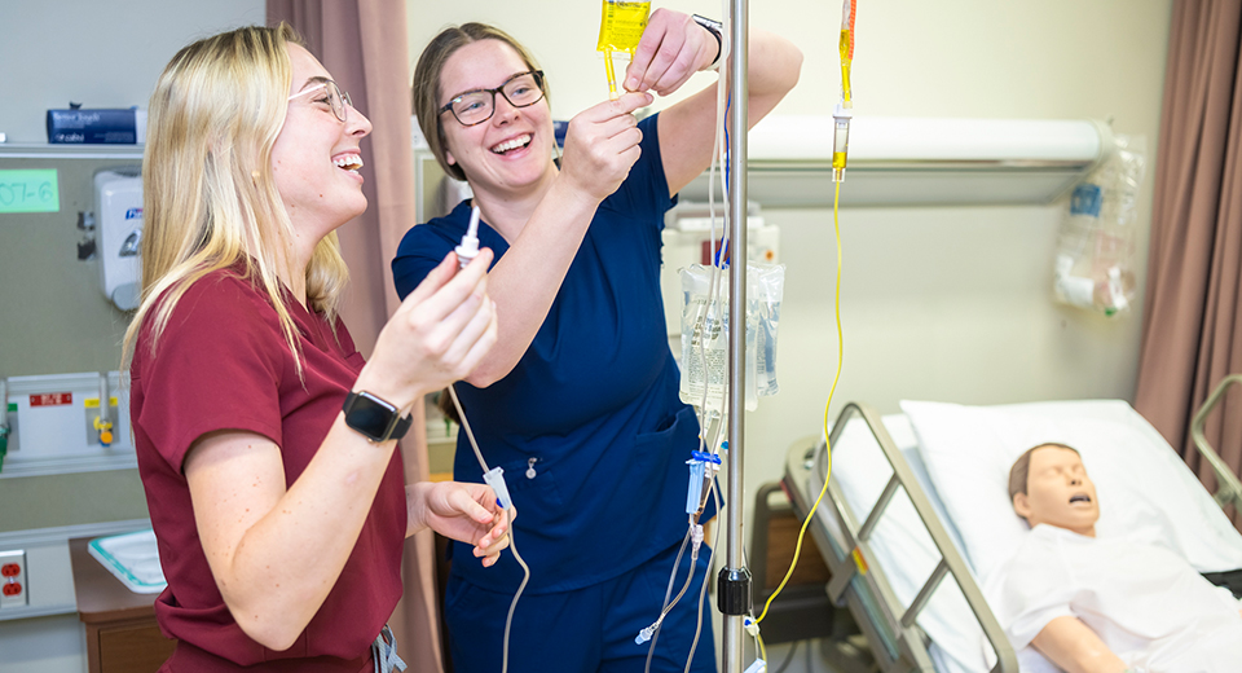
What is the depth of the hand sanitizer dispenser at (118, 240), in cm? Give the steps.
Opposite edges: (120, 171), (120, 309)
True size ≈ 30.7 cm
Size in pixels = 309 − 171 = 138 px
Focal length ≈ 870 px
Distance = focal length × true size / size in pixels = 870 × 30.7 / 138 = 193.5 cm
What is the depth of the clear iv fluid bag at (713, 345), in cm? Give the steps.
Opposite edges: (749, 262), (748, 410)
True size ≈ 20.7 cm
Size in pixels = √((749 − 748)² + (410 − 262)²) = 148 px
Distance = focal length × true size / size in pixels = 870 × 20.7 / 148 = 121.7 cm
